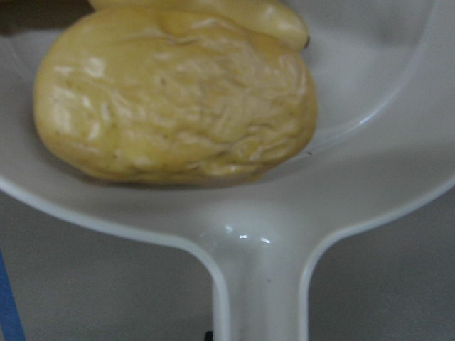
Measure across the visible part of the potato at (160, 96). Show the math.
True size: about 9.6 cm
Edge pixels: (34, 87), (317, 108)
Size in the image = sqrt((317 - 34)^2 + (108 - 87)^2) = 284 px
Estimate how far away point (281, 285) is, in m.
0.105
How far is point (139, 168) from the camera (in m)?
0.102
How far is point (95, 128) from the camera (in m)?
0.099
